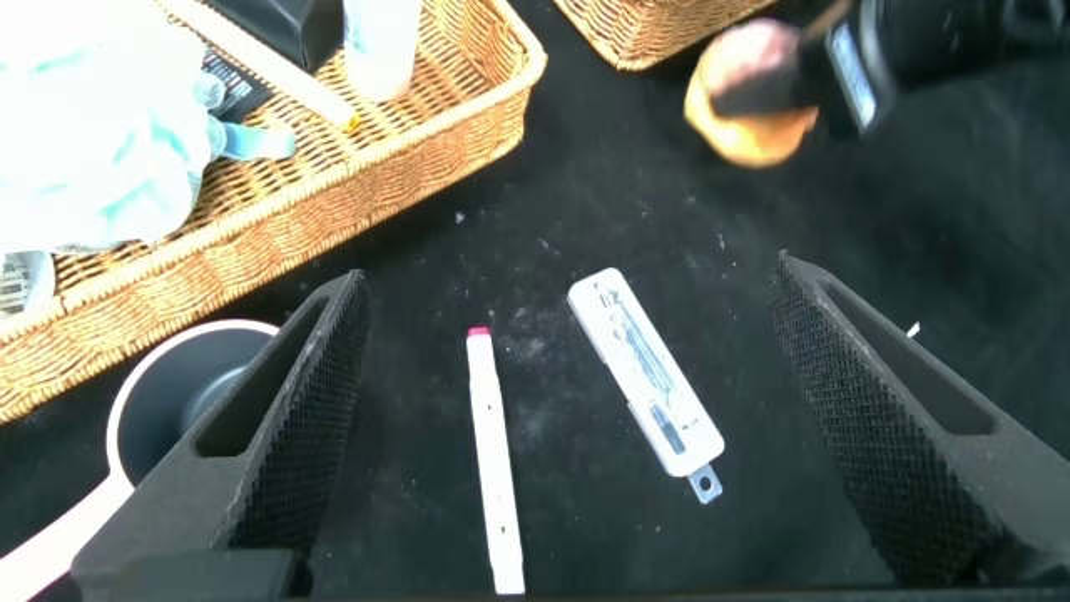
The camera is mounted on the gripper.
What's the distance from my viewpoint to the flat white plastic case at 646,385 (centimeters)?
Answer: 31.1 cm, roughly.
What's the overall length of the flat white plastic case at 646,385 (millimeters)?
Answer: I'd put the flat white plastic case at 646,385 at 145 mm.
